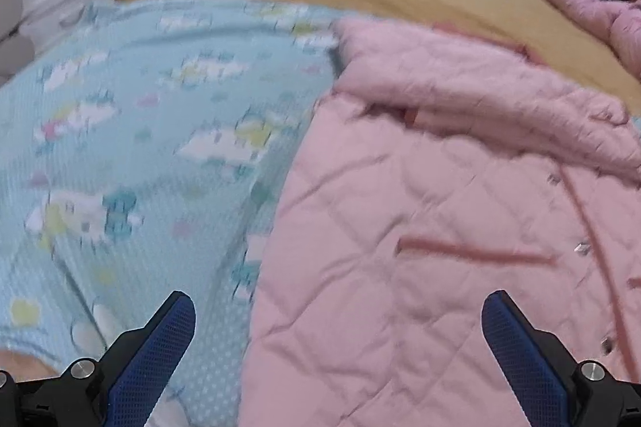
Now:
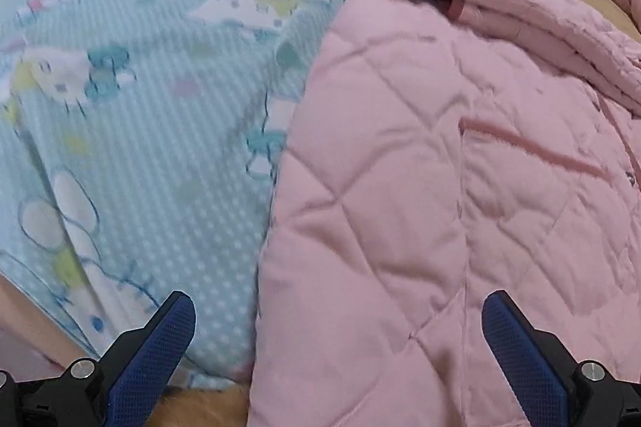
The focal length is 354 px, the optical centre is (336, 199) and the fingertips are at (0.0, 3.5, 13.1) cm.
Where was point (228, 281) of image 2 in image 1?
[223, 378]
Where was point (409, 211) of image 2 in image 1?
[346, 328]
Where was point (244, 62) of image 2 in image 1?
[225, 204]
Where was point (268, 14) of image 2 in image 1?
[245, 148]
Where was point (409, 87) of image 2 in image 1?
[354, 219]
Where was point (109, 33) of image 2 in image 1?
[117, 173]
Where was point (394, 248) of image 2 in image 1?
[333, 356]
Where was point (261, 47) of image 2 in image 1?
[239, 187]
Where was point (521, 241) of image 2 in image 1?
[446, 338]
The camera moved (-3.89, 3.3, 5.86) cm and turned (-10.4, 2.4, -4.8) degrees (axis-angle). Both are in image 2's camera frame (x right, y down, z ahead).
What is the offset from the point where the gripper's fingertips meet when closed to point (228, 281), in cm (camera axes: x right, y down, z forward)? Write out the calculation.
Match in image 1: (223, 378)
Lens distortion: too large to triangulate
Depth by eye ≈ 14.2 cm
Right of the camera ≈ -4.6 cm
Down from the camera ≈ 3.5 cm
From the fingertips = (right, down, depth) - fingertips = (-4.6, 3.5, 14.2) - (0.0, 3.5, 13.1) = (-4.6, 0.0, 1.1) cm
If I closed now, would that point be between the fingertips? maybe
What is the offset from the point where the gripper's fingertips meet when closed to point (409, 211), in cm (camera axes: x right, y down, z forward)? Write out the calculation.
Match in image 1: (346, 328)
Lens distortion: small
Without the rotation = (346, 328) rotated by (10.4, -2.4, 4.8) degrees = (323, 259)
Disparity in x = 323 - 409 = -86 px
Pixels from centre = 323 - 336 = -13 px
Depth = (focal length · move right - pixels from centre · move ahead) / disparity = (354 · (-3.89) - (-13) · 5.86) / (-86) = (-1377.06 - (-76.18)) / (-86) = -1300.88 / (-86) = 15.1 cm
Right of the camera = (x - centre x) · depth / focal length = (409 - 336) · 15.1 / 354 = 3.1 cm
Down from the camera = (y - centre y) · depth / focal length = (211 - 199) · 15.1 / 354 = 0.5 cm
From the fingertips = (right, down, depth) - fingertips = (3.1, 0.5, 15.1) - (0.0, 3.5, 13.1) = (3.1, -3.0, 2.0) cm
If I closed now, would that point be between the fingertips? no
